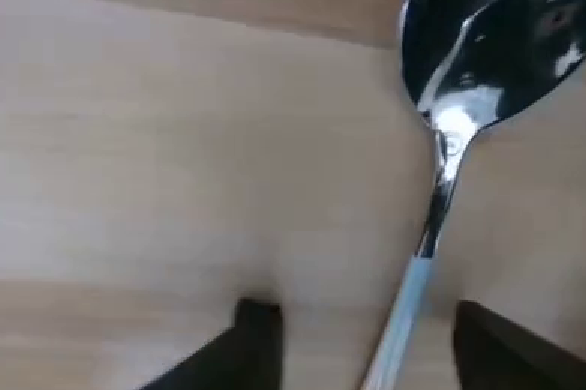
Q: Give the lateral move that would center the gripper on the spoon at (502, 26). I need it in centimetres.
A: 1.9 centimetres right
